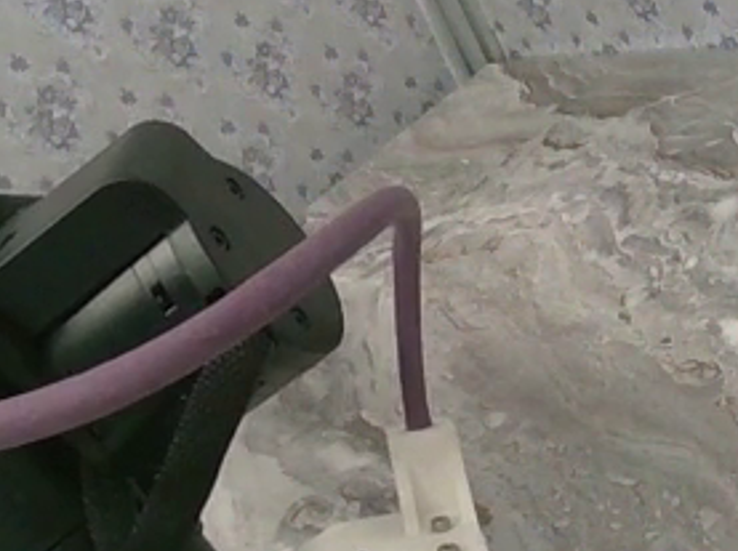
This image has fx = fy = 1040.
How far is the surface at column 235, row 310 from the surface at column 350, row 373? No need to be exact. Spell it out.
Answer:
forty-two centimetres
Measure how much further back the surface at column 574, row 445 is relative to the surface at column 235, row 310. No need to be exact. Spell it out.
Answer:
twenty-eight centimetres
Please report the distance between the lens and the surface at column 539, row 126. No need to be exact. Spell it out.
Answer:
seventy-four centimetres
